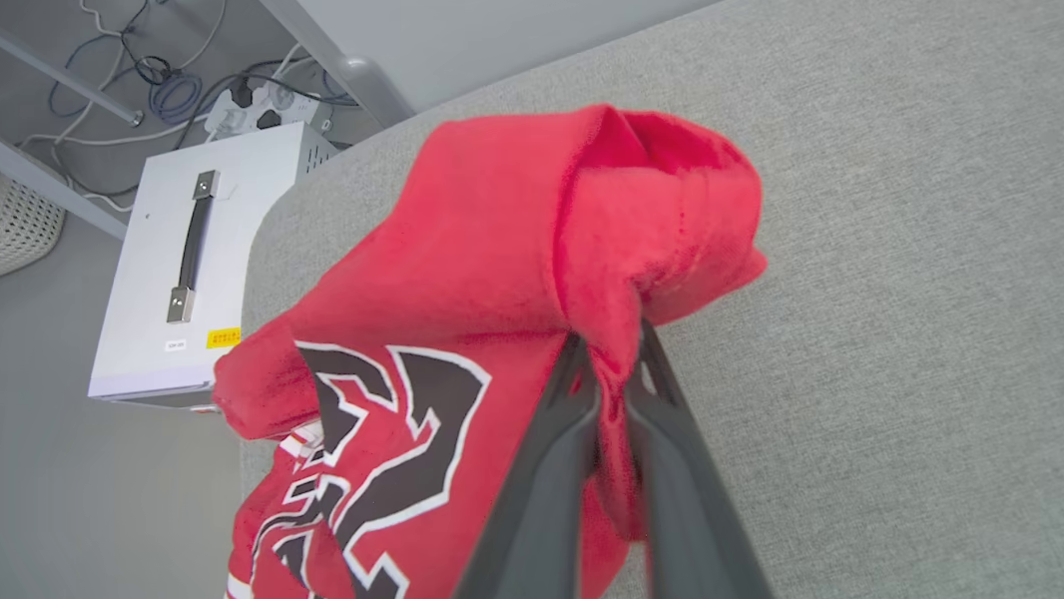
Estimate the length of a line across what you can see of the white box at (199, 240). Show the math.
Real size ≈ 36.3 cm
Edges: (118, 400), (254, 133)
Size in pixels = √((254 - 118)² + (400 - 133)²) = 300 px
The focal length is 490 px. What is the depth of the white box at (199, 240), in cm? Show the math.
Depth = focal length × real size / size in pixels = 490 × 36.3 / 300 = 59.3 cm
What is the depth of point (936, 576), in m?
0.187
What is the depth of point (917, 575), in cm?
18.9
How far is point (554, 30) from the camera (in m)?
0.541
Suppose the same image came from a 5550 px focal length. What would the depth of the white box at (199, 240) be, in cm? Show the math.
Depth = focal length × real size / size in pixels = 5550 × 36.3 / 300 = 671.5 cm
